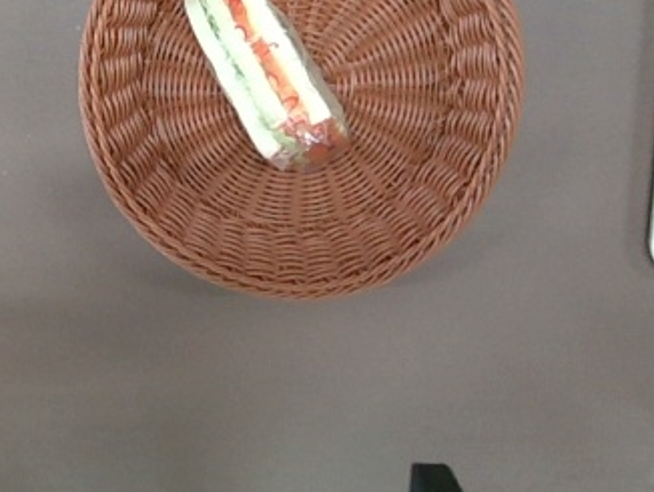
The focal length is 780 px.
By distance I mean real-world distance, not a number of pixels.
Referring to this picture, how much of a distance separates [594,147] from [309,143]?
0.818 ft

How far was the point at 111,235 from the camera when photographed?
1.955 feet

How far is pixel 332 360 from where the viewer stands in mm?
642

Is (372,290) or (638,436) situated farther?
(638,436)

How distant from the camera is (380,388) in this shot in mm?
652

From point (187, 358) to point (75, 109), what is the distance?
219mm

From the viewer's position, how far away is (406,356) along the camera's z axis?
25.34 inches

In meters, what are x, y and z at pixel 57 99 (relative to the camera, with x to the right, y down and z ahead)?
(-0.201, -0.109, 0.559)

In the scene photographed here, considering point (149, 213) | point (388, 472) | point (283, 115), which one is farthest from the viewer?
point (388, 472)

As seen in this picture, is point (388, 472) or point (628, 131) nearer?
point (628, 131)

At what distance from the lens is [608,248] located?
62.2 centimetres

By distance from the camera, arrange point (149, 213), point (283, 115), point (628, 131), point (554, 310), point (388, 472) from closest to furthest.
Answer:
1. point (283, 115)
2. point (149, 213)
3. point (628, 131)
4. point (554, 310)
5. point (388, 472)

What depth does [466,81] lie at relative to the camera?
547 millimetres

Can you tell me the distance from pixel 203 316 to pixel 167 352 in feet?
0.15

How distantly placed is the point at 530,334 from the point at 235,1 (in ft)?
1.15

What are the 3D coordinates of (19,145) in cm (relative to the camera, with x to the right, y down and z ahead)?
(-23.4, -7.6, 56.8)

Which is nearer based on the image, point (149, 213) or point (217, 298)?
point (149, 213)

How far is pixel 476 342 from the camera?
25.30 inches

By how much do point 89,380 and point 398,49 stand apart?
0.36m

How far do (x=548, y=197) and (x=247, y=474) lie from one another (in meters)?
0.34

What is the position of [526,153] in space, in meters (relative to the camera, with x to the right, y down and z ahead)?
(0.146, -0.069, 0.594)

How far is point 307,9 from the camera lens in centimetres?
53.2

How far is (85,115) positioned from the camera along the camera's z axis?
0.51 meters
